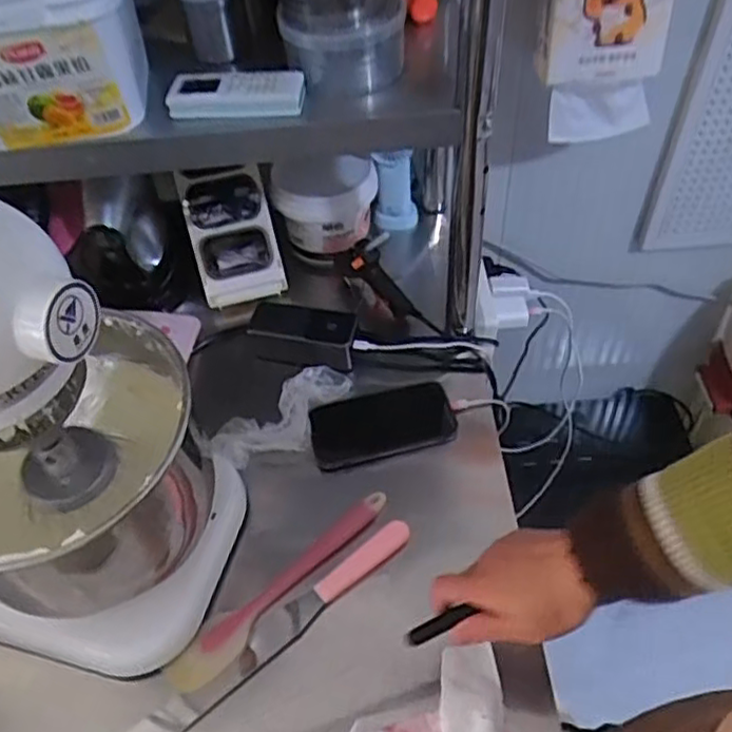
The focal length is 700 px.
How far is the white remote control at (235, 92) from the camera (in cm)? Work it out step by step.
Edges: (165, 96), (305, 93)
Real size across the view ≈ 13.0 cm
Size in the image = √((305 - 165)² + (96 - 93)²) = 140 px
Depth = focal length × real size / size in the image = 700 × 13.0 / 140 = 65.0 cm
